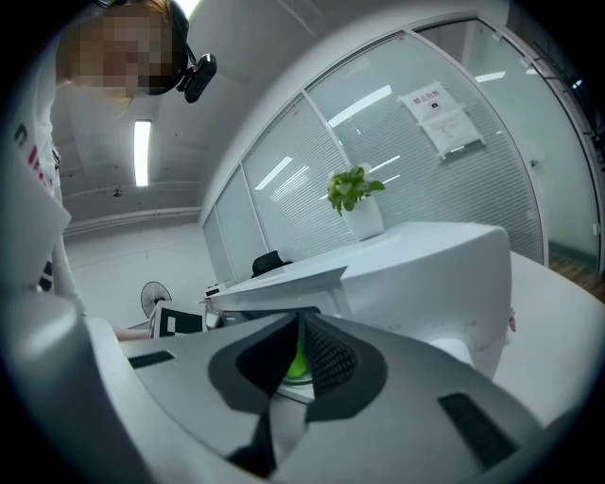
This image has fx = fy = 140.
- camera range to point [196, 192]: 9.2ft
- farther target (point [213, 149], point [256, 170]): point [213, 149]
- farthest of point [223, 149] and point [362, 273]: point [223, 149]
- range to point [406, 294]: 0.2ft
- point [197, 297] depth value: 7.9ft
